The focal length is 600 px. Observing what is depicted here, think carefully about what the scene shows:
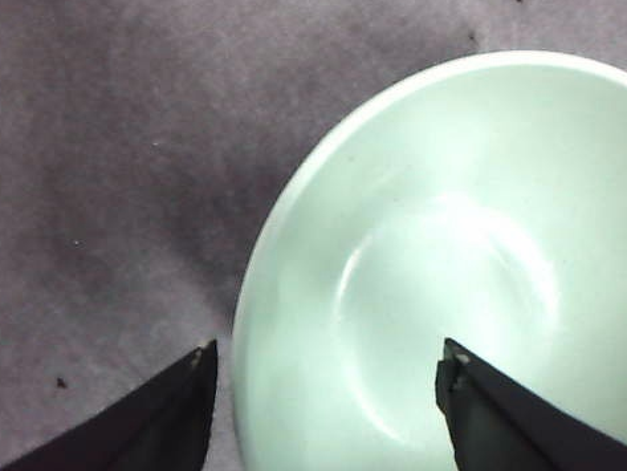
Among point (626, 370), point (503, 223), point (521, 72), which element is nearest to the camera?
point (521, 72)

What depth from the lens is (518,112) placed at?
178mm

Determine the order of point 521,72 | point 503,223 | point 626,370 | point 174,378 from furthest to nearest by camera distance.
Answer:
point 503,223 > point 626,370 > point 521,72 > point 174,378

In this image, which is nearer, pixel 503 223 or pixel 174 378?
pixel 174 378

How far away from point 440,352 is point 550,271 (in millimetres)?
48

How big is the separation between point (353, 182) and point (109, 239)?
89mm

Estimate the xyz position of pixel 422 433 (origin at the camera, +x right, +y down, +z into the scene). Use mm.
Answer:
(37, 68, 205)

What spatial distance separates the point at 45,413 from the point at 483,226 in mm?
163

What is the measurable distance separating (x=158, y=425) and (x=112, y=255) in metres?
0.12

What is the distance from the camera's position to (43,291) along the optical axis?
20.8cm

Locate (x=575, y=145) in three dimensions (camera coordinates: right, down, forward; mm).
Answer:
(81, -28, 184)

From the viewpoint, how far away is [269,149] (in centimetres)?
21.9

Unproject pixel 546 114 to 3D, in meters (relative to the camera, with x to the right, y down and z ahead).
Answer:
(0.069, -0.036, 0.178)

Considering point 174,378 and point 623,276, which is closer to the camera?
point 174,378

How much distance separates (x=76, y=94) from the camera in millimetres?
214

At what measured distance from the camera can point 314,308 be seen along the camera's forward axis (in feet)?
0.64

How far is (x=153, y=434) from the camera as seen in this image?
0.10 metres

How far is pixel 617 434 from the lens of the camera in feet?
0.62

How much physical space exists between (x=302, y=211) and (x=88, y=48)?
0.11 m

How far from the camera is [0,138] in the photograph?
0.689 ft

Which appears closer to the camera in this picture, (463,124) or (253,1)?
(463,124)

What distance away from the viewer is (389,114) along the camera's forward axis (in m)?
0.17

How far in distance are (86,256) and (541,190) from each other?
15.6 centimetres
